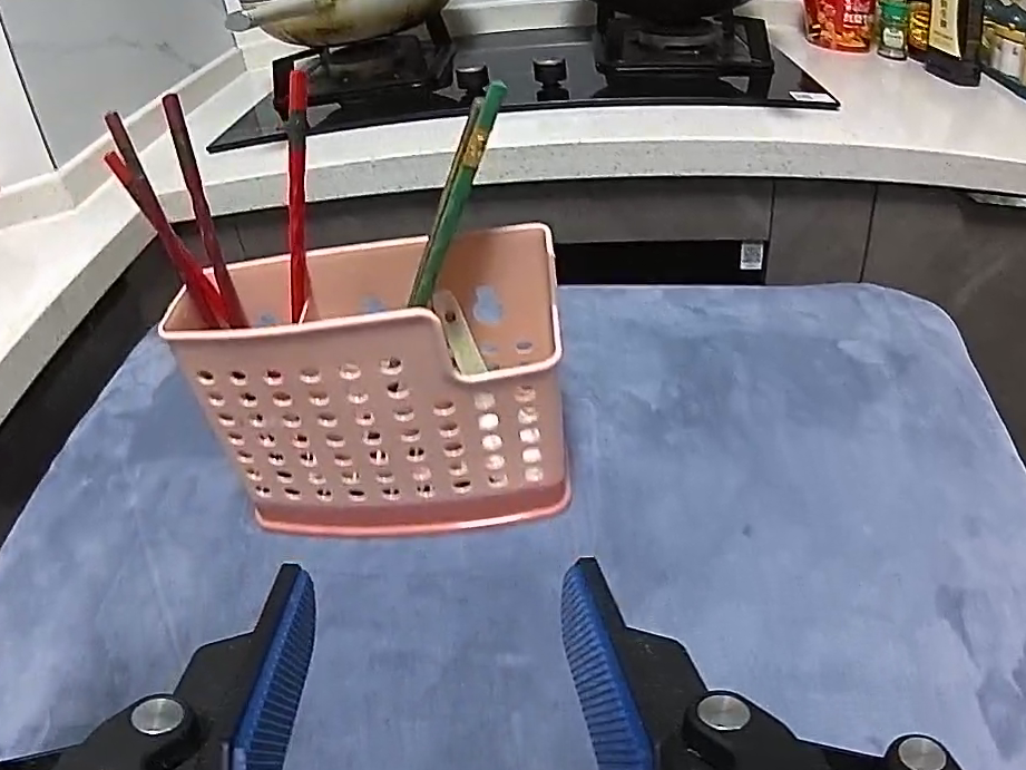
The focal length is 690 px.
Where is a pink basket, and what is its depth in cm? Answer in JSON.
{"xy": [350, 425], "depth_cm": 33.0}
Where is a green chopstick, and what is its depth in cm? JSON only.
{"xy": [474, 144], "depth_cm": 27.8}
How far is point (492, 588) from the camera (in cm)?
34.7
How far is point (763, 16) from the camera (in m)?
0.933
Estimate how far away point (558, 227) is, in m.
0.694
